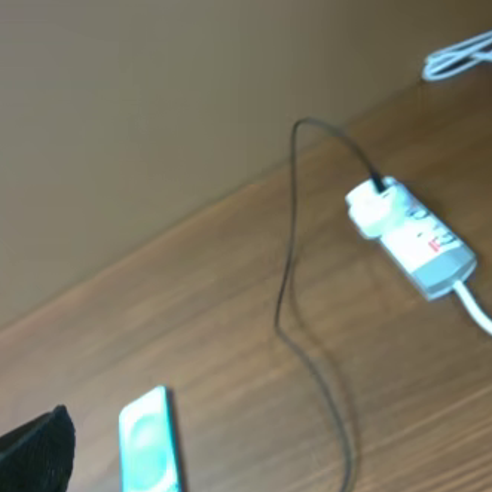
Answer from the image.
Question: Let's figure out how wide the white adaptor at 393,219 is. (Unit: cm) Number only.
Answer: 7.1

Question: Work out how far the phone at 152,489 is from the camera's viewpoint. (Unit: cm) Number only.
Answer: 50.1

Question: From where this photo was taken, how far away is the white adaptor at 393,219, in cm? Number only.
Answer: 55.8

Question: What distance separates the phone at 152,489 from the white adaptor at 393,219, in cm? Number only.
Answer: 39.3

